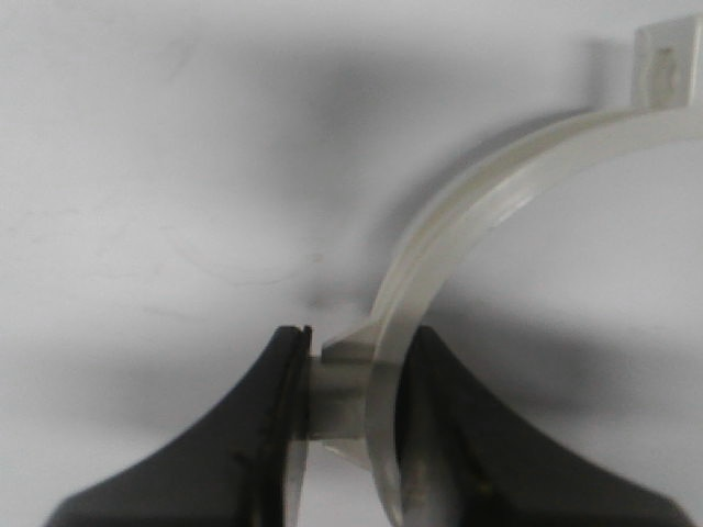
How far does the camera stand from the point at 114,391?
5.70 inches

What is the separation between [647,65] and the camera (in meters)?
0.114

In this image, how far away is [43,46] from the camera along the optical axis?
0.126 m

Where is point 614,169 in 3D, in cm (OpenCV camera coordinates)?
(6.6, -1.8, 13.7)

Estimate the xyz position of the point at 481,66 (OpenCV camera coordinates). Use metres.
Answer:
(0.031, -0.042, 0.131)

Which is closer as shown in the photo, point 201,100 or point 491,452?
point 491,452

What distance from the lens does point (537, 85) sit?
0.434ft

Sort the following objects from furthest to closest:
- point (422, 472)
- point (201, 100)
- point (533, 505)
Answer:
point (201, 100)
point (422, 472)
point (533, 505)

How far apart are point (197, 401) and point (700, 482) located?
146 millimetres

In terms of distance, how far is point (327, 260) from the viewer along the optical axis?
0.140m

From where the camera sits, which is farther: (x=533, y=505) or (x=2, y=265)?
(x=2, y=265)

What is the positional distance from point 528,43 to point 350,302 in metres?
0.078

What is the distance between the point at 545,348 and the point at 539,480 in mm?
87

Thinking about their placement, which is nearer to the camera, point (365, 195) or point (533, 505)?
point (533, 505)

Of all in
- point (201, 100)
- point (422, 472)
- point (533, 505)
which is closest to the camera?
point (533, 505)

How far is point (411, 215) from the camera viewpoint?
0.138 metres

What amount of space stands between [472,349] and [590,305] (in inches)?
1.31

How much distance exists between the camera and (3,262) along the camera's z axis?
0.449ft

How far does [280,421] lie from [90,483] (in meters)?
0.102

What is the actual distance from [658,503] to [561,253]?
86 millimetres

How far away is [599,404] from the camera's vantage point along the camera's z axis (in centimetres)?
15.0

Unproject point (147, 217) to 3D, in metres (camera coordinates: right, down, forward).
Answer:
(-0.051, -0.005, 0.136)

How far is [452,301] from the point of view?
143 mm
